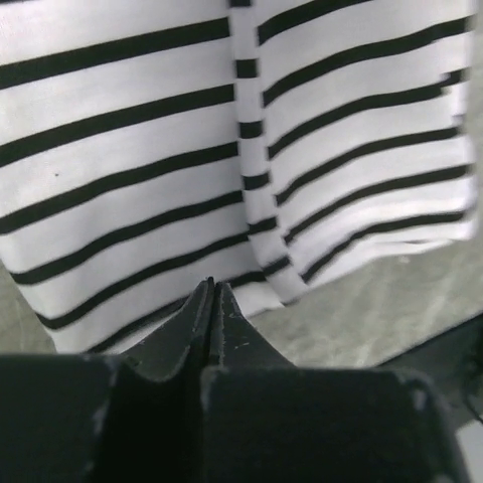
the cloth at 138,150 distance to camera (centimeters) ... 13.2
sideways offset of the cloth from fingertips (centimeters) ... 2.6 to the left
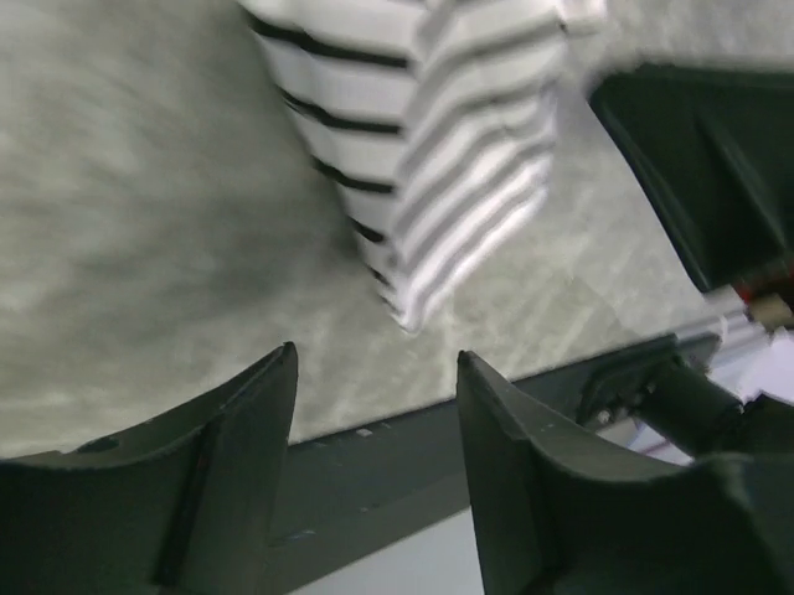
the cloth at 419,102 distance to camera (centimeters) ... 15.4
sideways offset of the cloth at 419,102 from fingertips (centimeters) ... 1.3 to the right
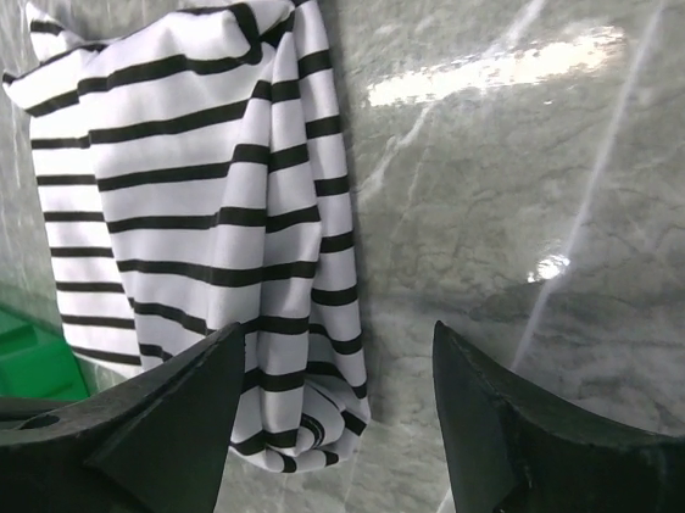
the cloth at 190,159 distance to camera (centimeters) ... 17.1
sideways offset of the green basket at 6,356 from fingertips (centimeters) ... 26.0 to the left
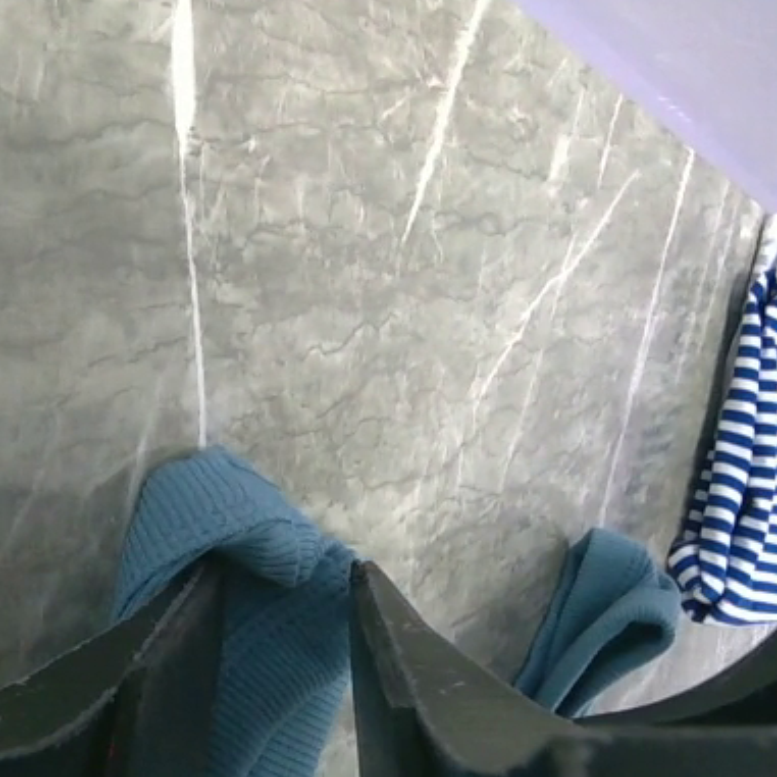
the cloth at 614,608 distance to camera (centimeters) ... 25.5
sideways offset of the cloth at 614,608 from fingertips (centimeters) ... 10.1 to the right
